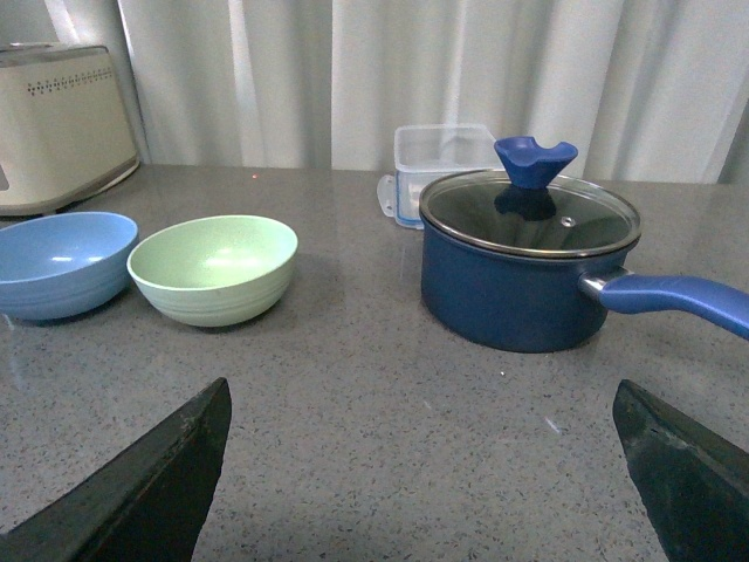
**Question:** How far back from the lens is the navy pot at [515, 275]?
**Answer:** approximately 30.3cm

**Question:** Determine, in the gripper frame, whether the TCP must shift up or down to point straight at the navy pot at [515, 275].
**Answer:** down

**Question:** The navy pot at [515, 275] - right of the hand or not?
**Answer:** yes

